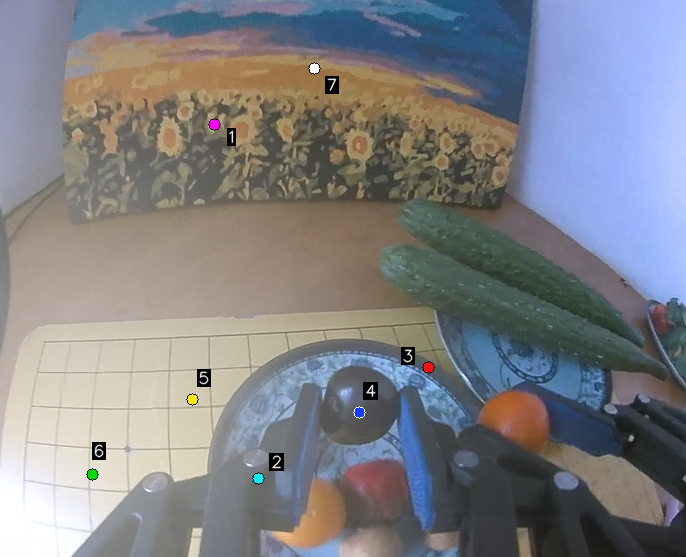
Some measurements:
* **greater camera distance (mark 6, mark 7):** Mark 7.
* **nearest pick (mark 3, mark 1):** Mark 3.
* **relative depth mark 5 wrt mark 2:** 8.4 cm.
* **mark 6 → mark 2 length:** 11.9 cm.
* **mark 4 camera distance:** 10.2 cm.
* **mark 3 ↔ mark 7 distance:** 25.3 cm.
